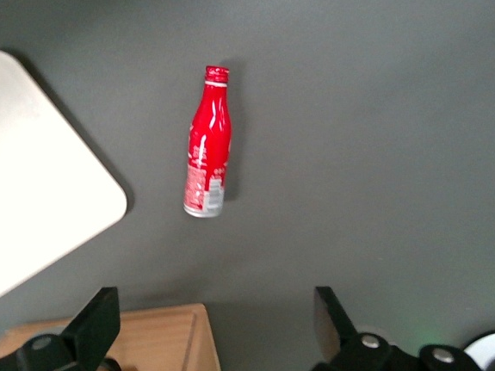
<question>What's the physical length of the whole bottle? Reply in plain English.</question>
<answer>I'd put the whole bottle at 18.7 cm.</answer>
<question>I'm wondering whether the whole bottle is less wide than 2 cm. Return a boolean.</question>
<answer>False</answer>
